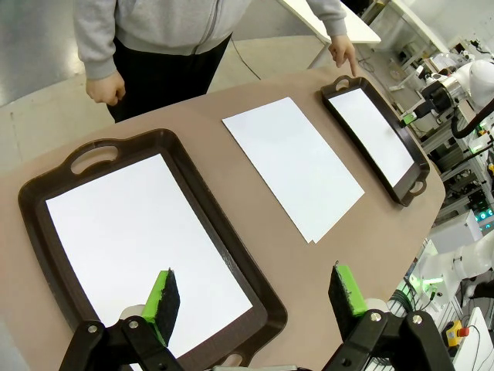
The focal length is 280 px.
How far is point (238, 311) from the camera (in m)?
0.405
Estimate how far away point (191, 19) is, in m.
0.482
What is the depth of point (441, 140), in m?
1.725
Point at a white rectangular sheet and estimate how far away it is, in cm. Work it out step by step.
Position in the image: (306, 175)
Edge pixels: (258, 107), (337, 219)
Span in pixels = sqrt((337 - 258)^2 + (219 - 107)^2) = 137 px
Real span: about 29.9 cm
Depth = focal length * real span / span in pixels = 280 * 29.9 / 137 = 61.1 cm
